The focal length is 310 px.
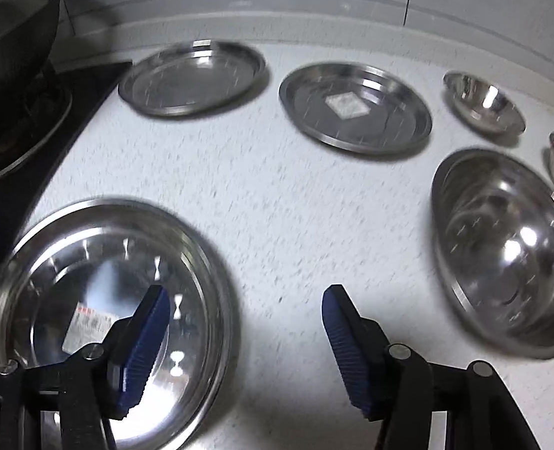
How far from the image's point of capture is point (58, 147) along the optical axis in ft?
0.937

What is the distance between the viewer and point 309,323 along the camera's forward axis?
20.3 centimetres

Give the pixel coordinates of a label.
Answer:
(85, 328)

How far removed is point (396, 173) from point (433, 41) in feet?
1.014

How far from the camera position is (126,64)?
389mm

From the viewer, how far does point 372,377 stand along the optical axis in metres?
0.073

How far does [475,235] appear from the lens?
0.753 feet

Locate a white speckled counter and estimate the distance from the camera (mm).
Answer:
(265, 201), 257 mm

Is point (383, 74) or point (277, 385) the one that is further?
point (383, 74)

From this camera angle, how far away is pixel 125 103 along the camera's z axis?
1.017ft

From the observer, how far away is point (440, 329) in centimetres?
20.0

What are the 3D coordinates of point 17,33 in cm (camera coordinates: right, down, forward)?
(-25.6, -19.5, 17.9)

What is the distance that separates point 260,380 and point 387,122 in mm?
285

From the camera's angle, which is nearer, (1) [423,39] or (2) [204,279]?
(2) [204,279]

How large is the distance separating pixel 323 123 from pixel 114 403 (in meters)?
0.302

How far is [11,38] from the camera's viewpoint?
174mm

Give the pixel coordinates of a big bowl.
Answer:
[510,251]

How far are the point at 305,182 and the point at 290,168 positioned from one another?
0.021 m

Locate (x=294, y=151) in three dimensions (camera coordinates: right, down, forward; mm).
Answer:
(17, -71, 292)

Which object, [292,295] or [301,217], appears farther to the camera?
[301,217]
